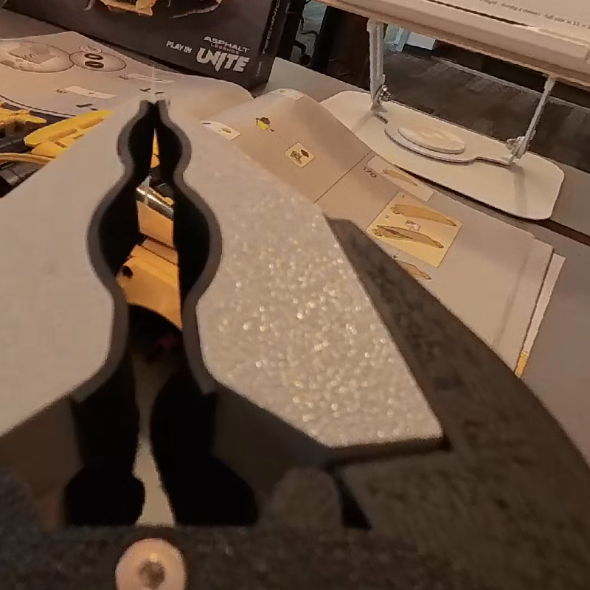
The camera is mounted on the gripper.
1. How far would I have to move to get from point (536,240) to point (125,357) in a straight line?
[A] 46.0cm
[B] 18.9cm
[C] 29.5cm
A
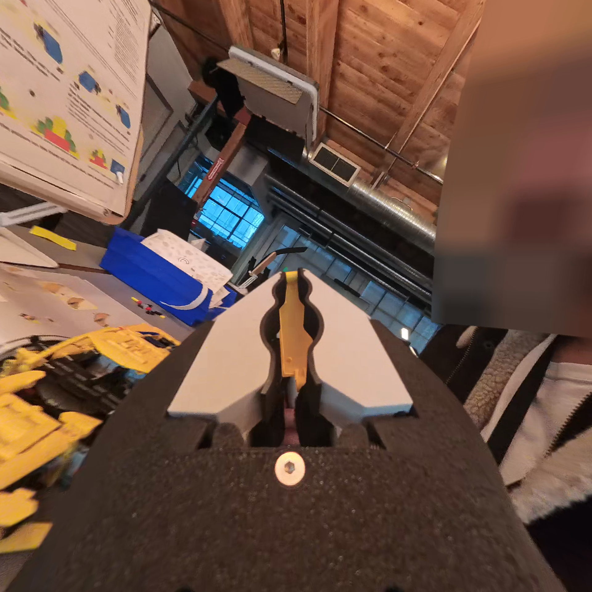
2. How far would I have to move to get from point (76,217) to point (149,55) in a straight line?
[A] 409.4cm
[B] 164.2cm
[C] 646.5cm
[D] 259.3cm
D
